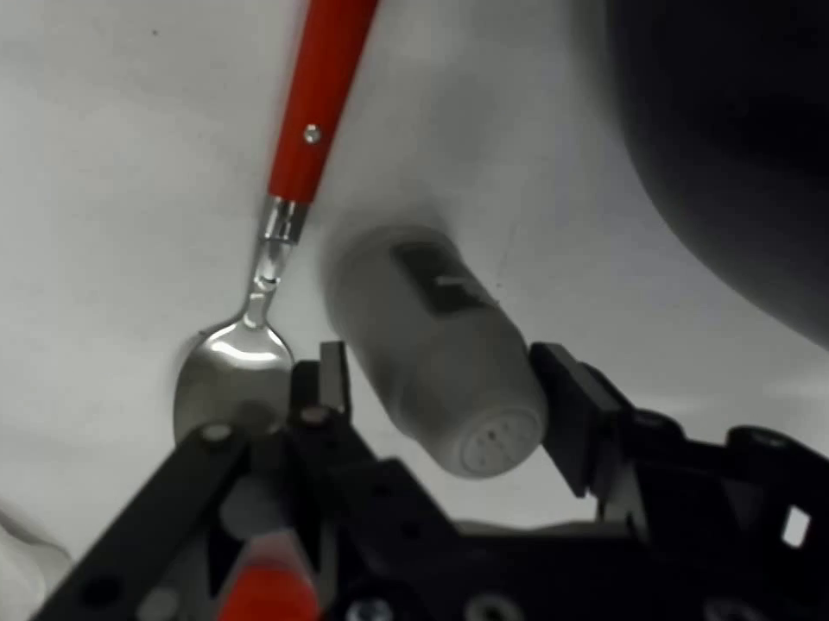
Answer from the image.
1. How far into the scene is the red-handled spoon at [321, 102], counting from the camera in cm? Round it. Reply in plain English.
From where the picture was taken, the red-handled spoon at [321, 102] is about 16 cm away.
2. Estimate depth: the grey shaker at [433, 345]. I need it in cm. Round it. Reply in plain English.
The photo places the grey shaker at [433, 345] at a depth of 15 cm.
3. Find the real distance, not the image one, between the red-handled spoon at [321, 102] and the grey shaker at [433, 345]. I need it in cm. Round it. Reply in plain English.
Going straight from the red-handled spoon at [321, 102] to the grey shaker at [433, 345] covers 7 cm.
